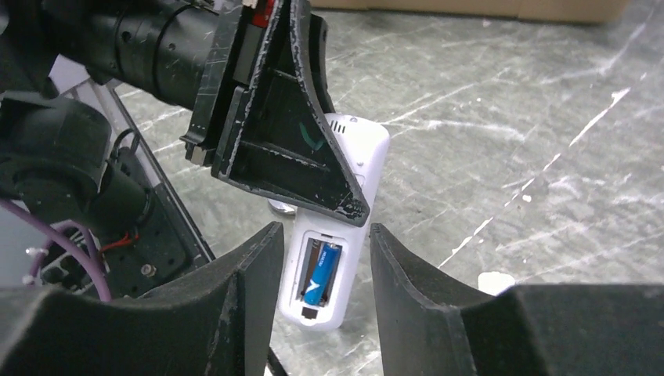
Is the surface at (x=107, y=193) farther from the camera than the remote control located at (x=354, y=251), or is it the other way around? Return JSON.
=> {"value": "surface at (x=107, y=193)"}
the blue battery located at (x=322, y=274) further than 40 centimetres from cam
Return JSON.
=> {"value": false}
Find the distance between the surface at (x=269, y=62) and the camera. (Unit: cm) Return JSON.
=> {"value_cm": 16}
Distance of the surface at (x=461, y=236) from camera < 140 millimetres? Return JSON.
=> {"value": false}
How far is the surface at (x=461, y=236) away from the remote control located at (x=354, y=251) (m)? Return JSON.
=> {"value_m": 0.14}
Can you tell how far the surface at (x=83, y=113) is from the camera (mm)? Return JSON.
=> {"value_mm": 273}
